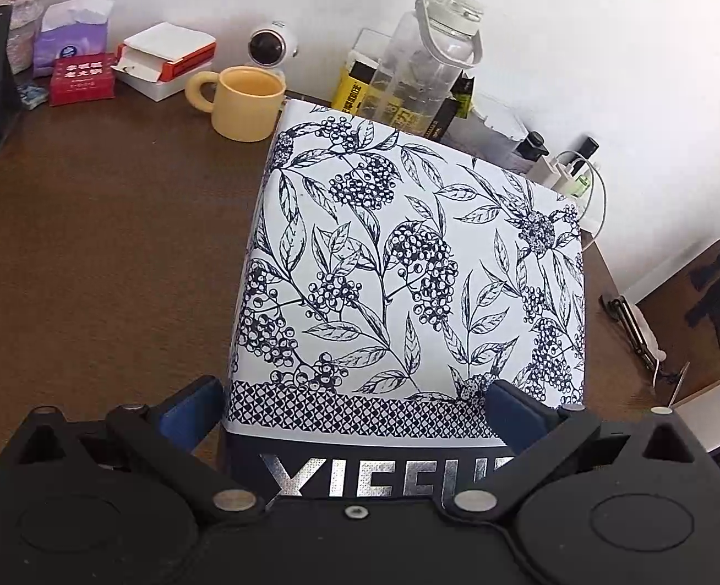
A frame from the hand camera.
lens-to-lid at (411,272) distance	15 cm.
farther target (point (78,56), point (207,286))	Point (78,56).
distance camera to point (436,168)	16 cm.
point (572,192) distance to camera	74 cm.
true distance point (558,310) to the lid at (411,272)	8 cm.
